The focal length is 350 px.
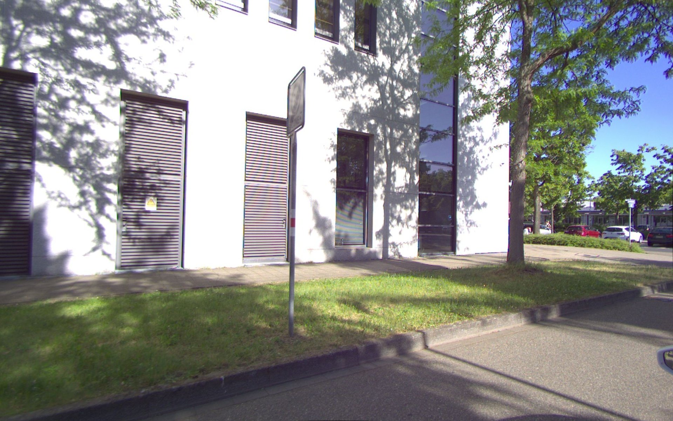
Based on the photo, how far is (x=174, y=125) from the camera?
356 inches

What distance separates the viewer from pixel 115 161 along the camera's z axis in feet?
27.5

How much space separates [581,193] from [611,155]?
25.6 feet

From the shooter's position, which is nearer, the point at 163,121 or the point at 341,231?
the point at 163,121

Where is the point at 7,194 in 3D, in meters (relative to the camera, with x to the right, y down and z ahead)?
(-7.11, -0.39, 7.40)

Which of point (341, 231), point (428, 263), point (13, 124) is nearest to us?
point (13, 124)

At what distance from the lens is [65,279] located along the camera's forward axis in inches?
291

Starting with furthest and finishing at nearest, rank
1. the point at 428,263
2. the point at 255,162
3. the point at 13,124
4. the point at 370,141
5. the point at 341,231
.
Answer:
the point at 341,231
the point at 370,141
the point at 428,263
the point at 255,162
the point at 13,124

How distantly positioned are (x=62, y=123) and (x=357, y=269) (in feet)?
25.2

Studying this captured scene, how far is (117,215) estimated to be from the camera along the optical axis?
8.43 m

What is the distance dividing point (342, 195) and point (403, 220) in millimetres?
23730

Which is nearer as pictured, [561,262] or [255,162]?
[255,162]

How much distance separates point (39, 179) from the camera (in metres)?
7.44

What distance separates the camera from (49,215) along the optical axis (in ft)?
24.7

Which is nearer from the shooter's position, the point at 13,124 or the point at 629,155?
the point at 13,124

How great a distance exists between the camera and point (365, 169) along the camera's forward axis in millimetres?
12279

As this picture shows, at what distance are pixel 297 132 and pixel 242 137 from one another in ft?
21.7

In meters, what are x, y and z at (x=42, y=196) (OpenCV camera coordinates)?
(-6.42, -0.34, 7.47)

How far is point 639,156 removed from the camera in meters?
35.2

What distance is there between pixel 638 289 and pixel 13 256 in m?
13.6

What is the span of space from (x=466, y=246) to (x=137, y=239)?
39.4 feet

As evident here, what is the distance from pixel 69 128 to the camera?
25.2 feet

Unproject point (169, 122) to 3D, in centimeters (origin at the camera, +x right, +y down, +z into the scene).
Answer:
(-443, -227, 899)
